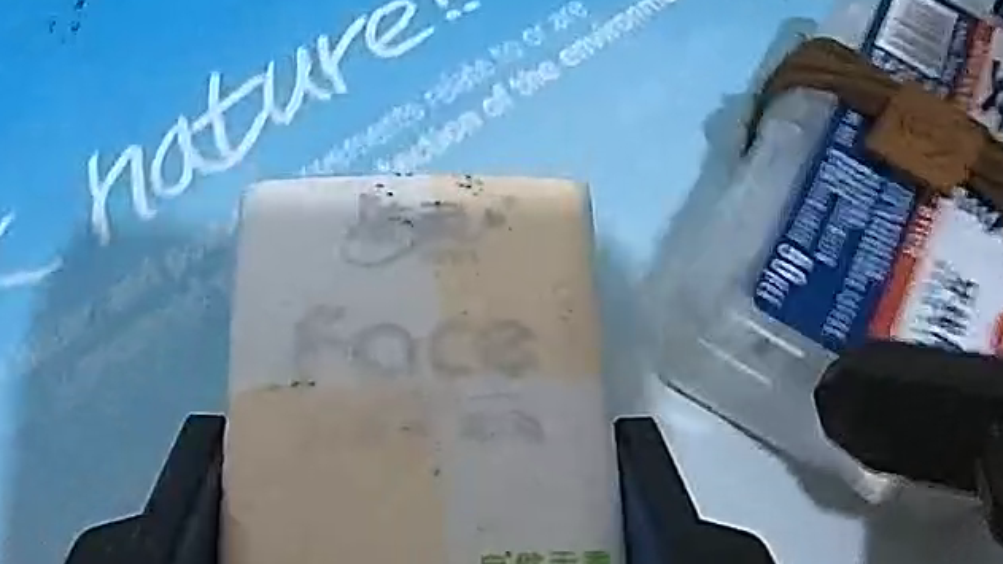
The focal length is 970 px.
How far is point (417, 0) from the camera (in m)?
0.173
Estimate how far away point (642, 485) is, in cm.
10.1
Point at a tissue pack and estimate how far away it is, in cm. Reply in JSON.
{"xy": [420, 424], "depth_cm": 10.9}
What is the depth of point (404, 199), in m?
0.126
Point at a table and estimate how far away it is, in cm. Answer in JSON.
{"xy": [27, 146], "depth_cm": 15.4}
